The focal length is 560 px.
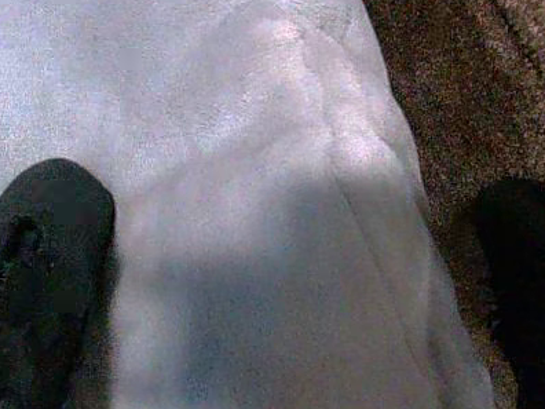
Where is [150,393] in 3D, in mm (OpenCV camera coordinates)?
(-17, 26, 77)

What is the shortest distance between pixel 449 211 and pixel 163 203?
54 millimetres

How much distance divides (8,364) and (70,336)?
13 millimetres

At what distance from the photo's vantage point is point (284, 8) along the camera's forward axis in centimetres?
9.3

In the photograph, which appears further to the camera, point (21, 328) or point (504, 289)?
point (504, 289)

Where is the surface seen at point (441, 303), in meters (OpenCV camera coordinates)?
(0.022, 0.013, 0.075)

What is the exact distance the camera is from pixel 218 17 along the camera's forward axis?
9.7 centimetres

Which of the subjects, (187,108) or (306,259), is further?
(187,108)

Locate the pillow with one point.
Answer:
(154, 102)

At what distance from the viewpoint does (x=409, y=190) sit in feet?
0.262

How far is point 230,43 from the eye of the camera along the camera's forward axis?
0.094 m

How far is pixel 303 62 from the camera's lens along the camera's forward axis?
8.6cm

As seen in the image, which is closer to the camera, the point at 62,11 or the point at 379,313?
the point at 379,313

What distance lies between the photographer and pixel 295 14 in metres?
0.093

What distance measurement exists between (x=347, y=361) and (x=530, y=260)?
1.37 inches

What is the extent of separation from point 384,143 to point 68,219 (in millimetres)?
50

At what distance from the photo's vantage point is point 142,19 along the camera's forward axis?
0.101m

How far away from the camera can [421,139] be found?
0.369 ft
